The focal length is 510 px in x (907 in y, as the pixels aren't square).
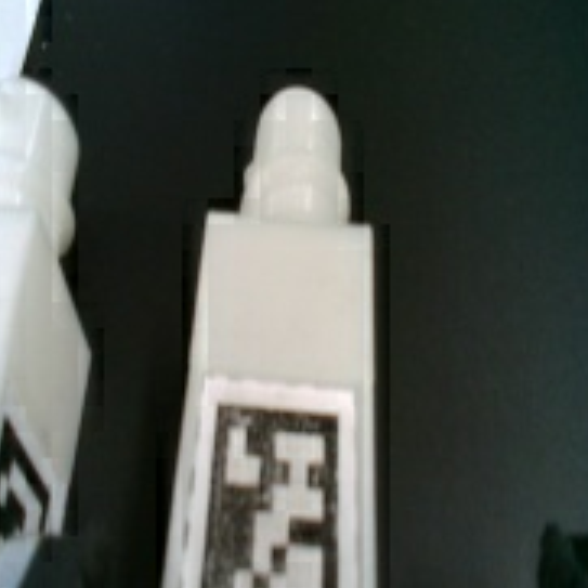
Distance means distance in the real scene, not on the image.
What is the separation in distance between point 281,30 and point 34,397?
91 millimetres

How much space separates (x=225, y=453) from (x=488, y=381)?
0.07 m

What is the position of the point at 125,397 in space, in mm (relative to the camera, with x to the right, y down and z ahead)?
(-37, 13, 113)

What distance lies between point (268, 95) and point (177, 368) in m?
0.05

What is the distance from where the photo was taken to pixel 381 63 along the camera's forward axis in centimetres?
14.8

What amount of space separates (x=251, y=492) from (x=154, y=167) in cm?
7.7

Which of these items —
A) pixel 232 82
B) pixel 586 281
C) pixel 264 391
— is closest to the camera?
pixel 264 391

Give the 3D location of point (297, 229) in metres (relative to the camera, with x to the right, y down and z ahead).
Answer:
(0.001, -0.006, 0.091)

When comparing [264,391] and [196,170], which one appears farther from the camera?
[196,170]

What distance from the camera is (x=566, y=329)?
0.12 m

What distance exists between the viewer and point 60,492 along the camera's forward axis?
10.2 cm

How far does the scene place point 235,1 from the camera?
0.16m

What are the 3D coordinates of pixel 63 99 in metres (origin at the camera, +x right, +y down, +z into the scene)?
(-0.064, -0.031, 0.143)

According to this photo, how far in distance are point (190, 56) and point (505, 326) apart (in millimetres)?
94

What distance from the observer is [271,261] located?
8.8 cm

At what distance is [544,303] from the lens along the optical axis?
0.12 meters

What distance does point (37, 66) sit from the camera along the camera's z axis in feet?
0.48

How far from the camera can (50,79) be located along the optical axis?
0.14m

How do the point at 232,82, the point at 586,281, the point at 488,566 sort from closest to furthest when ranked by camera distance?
the point at 488,566 < the point at 586,281 < the point at 232,82

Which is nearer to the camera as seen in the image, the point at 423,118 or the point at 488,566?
the point at 488,566

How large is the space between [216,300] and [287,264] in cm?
1.3

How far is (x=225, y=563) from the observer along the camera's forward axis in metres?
0.07
